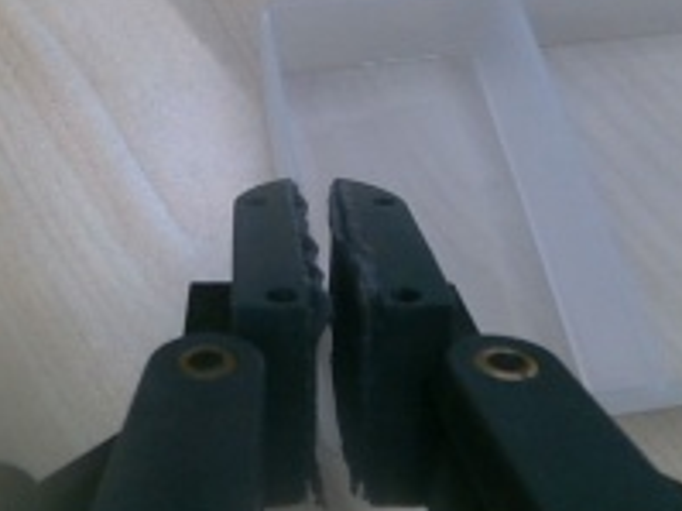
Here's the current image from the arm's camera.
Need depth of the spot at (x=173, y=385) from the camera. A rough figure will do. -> 7 centimetres.
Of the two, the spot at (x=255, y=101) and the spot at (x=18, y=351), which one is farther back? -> The spot at (x=255, y=101).
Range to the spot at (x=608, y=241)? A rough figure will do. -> 13 centimetres.
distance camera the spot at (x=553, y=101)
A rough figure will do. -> 14 centimetres.
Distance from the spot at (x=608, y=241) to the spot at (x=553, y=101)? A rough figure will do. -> 3 centimetres.
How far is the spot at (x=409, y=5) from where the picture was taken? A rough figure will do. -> 14 centimetres.
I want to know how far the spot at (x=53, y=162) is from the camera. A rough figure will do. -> 13 centimetres.
